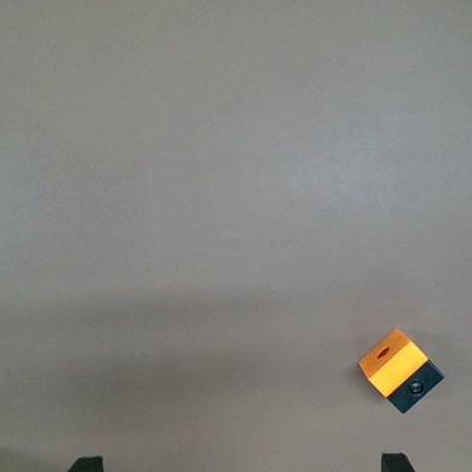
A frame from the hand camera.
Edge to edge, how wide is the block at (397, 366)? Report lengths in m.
0.087
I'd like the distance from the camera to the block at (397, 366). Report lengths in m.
0.570
